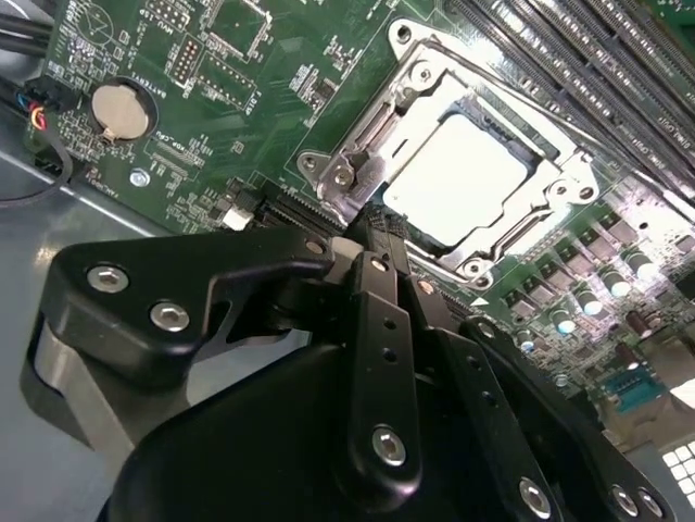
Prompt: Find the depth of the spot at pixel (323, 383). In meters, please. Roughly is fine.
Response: 0.08 meters from the camera.

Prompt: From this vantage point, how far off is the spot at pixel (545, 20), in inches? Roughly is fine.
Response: It's roughly 5 inches from the lens.

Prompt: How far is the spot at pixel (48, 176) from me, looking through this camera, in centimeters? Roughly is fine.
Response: 17 centimeters from the camera.

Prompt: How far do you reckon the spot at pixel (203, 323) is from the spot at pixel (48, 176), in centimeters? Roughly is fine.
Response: Looks like 14 centimeters.

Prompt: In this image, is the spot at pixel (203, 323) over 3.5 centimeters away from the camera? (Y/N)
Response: Y

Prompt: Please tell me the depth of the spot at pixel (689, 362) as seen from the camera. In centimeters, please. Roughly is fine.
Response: Roughly 19 centimeters from the viewpoint.

